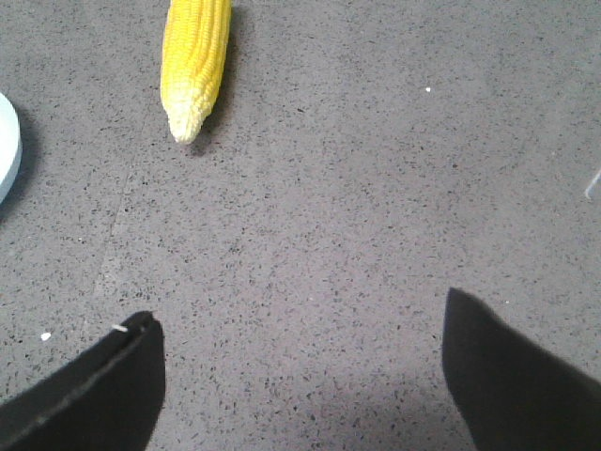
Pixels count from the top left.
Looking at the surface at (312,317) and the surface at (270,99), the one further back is the surface at (270,99).
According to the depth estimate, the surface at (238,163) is 33.8 centimetres from the camera.
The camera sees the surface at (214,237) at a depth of 30.5 centimetres.
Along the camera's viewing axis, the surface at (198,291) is 28.5 centimetres out.
